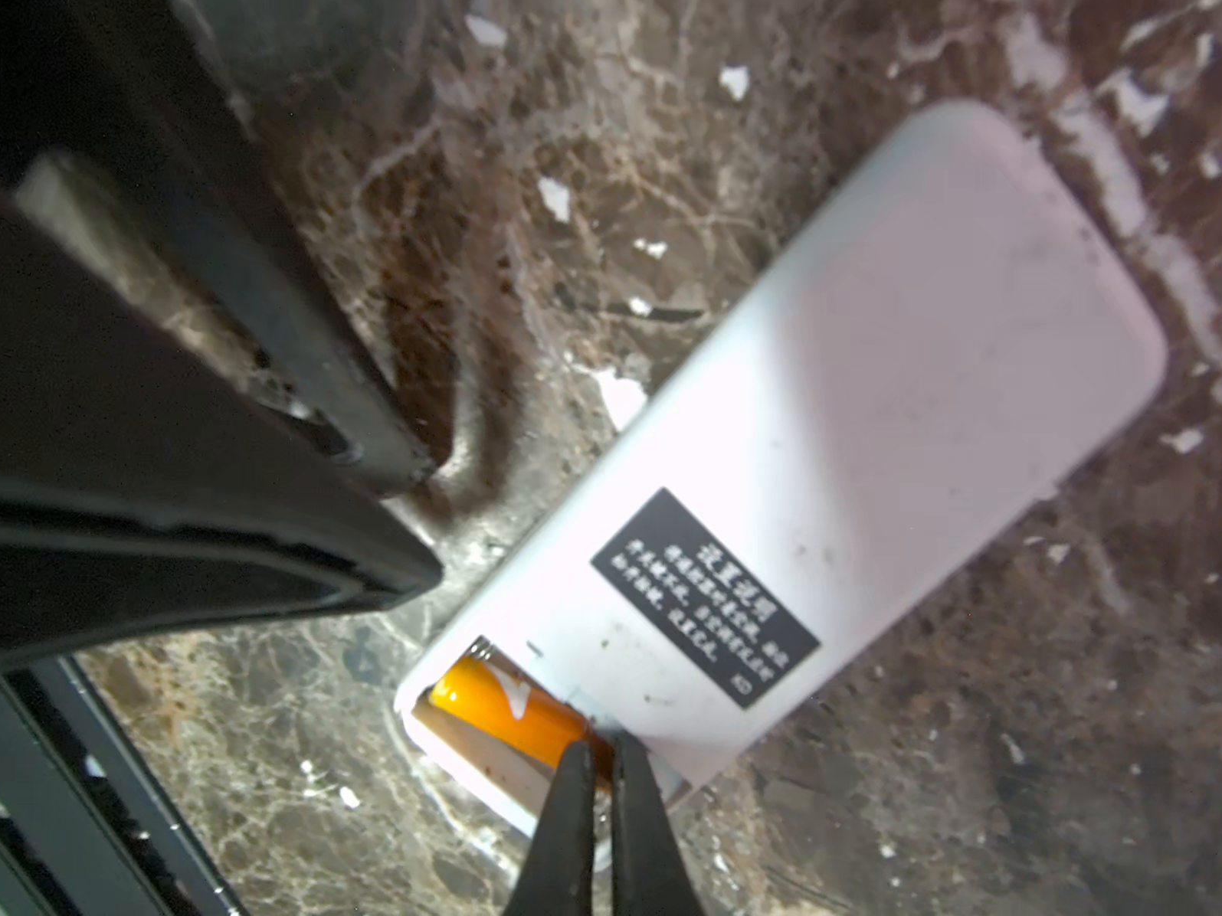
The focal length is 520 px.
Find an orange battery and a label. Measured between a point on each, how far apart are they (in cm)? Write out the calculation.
Orange battery: at (500, 703), depth ≈ 9.1 cm
Label: at (669, 566), depth ≈ 8.2 cm
Offset in the image plane ≈ 3.7 cm
Depth offset = 9.1 - 8.2 = 0.9 cm
Distance = √(offset in the image plane² + depth offset²) = √(3.7² + 0.9²) = 3.8 cm
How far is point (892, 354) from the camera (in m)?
0.073
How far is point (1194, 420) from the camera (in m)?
0.091
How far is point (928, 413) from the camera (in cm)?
7.5
